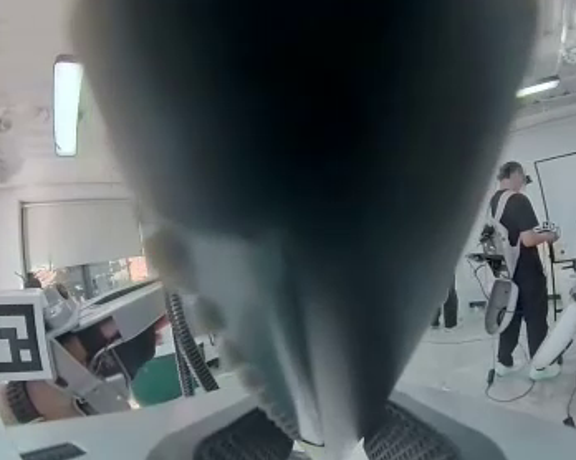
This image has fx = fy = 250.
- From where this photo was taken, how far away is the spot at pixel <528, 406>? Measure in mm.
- 918mm
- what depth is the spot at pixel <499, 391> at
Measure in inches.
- 47.3in
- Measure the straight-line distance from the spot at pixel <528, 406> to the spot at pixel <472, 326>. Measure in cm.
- 169.4cm
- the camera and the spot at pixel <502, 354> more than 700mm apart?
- yep
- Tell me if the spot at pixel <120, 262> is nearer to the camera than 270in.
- yep
